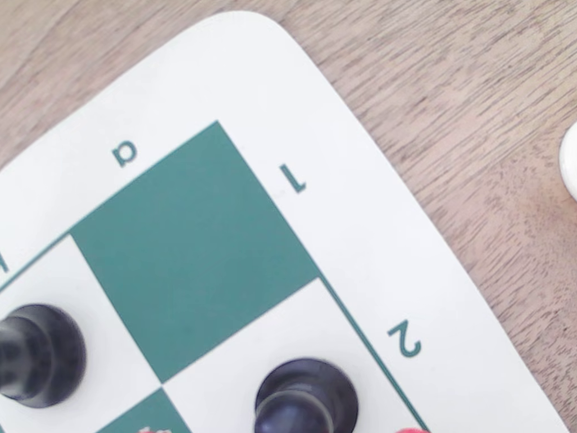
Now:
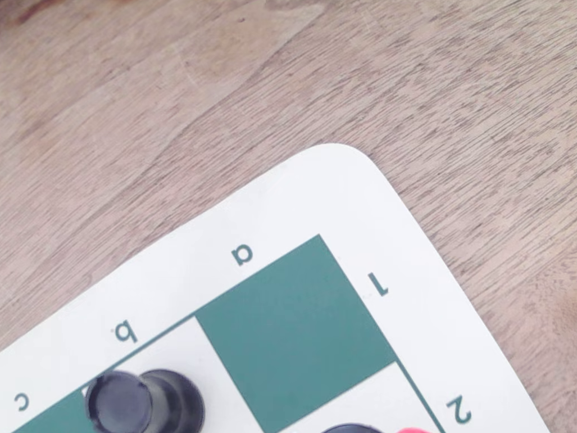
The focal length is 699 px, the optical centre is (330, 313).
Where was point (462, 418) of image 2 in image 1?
[409, 349]
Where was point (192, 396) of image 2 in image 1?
[69, 335]
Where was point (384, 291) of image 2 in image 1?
[301, 187]
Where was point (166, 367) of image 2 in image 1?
[39, 301]
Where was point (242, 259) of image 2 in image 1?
[125, 159]
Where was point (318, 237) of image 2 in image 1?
[217, 124]
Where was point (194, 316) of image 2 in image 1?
[69, 235]
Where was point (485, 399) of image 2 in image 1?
[438, 324]
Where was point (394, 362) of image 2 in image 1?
[317, 278]
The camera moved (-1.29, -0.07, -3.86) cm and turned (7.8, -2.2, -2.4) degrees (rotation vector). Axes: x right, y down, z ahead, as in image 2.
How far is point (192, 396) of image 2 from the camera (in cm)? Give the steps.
Same point in image 1: (69, 335)
Lens distortion: too large to triangulate
Depth by eye ≈ 16.5 cm
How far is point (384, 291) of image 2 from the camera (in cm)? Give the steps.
Same point in image 1: (301, 187)
Lens distortion: small
Without the rotation = (301, 187) rotated by (-7.8, 2.2, 2.4) degrees = (331, 283)
Disparity in x = 331 − 384 = -53 px
Pixels from centre = 331 − 330 = 1 px
Depth = (focal length × move right − pixels from centre × move ahead) ÷ disparity = (699 × (-1.29) − 1 × (-3.86)) ÷ (-53) = (-901.71 − (-3.86)) ÷ (-53) = -897.85 ÷ (-53) = 16.9 cm
